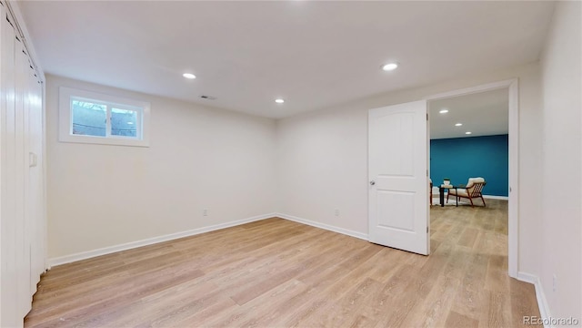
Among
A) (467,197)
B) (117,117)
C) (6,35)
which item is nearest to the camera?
(6,35)

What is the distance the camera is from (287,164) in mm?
5004

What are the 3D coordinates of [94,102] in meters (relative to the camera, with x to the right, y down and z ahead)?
(-2.65, -0.83, 3.04)

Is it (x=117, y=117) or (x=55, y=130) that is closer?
(x=55, y=130)

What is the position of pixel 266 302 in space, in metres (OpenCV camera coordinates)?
(-0.21, 1.21, 1.97)

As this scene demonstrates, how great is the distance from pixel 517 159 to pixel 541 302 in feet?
4.39

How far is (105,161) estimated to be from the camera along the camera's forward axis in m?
3.05

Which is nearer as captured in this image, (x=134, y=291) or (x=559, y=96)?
(x=559, y=96)

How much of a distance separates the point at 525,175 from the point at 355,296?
217cm

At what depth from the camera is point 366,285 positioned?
2252 mm

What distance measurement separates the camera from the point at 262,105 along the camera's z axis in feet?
13.2

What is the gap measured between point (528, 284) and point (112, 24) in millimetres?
4398

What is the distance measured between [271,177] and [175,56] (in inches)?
130

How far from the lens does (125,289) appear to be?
85.9 inches

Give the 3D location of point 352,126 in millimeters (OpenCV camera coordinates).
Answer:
(1046, -643, 3846)

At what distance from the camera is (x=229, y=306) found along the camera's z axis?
1.92 metres

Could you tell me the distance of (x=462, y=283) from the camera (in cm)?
228

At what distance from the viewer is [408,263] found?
108 inches

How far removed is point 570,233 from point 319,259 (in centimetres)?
219

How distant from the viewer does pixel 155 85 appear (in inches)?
118

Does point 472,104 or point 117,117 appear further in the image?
point 472,104

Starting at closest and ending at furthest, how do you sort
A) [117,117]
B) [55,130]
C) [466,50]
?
[466,50], [55,130], [117,117]

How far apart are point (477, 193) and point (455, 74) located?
5571 millimetres
